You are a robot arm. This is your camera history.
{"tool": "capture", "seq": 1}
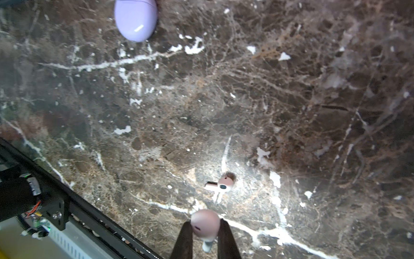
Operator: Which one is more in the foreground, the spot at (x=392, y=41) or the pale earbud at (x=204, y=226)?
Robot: The pale earbud at (x=204, y=226).
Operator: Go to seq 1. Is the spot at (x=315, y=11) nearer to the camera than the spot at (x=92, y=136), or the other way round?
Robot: The spot at (x=315, y=11).
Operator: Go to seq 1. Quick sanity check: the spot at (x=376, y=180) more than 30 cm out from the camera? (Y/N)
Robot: N.
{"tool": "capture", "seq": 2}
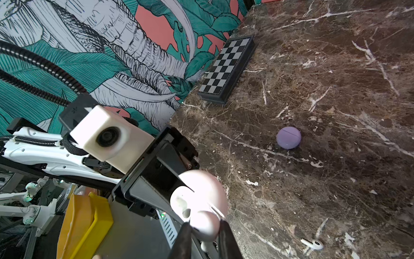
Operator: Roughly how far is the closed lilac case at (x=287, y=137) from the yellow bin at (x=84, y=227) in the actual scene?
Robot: Approx. 71.4 cm.
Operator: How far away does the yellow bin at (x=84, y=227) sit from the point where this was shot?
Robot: Approx. 54.8 cm.
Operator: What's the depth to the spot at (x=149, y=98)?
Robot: Approx. 69.0 cm.
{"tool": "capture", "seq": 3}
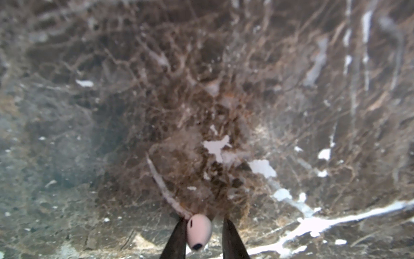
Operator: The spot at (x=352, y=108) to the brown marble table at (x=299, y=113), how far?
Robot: Approx. 2.1 cm.
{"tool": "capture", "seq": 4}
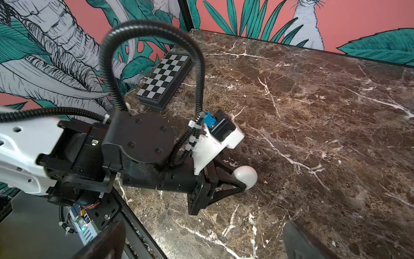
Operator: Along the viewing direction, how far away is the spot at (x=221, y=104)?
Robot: Approx. 52.9 cm.
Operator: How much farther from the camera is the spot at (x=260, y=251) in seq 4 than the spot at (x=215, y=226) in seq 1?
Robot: 22.8 cm.
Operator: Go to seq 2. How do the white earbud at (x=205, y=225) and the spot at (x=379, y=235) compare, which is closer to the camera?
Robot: The white earbud at (x=205, y=225).
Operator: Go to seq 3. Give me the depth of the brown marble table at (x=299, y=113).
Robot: Approx. 6.8 cm.
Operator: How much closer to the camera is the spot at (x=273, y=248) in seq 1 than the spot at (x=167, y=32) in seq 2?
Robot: 47.8 cm.
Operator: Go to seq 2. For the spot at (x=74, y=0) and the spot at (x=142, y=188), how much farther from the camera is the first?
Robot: Approx. 30.5 cm.
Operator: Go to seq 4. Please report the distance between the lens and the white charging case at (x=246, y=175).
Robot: Approx. 28.7 cm.
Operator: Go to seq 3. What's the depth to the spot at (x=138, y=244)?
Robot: Approx. 10.0 cm.
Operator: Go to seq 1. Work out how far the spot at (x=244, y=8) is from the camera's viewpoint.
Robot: Approx. 14.6 cm.
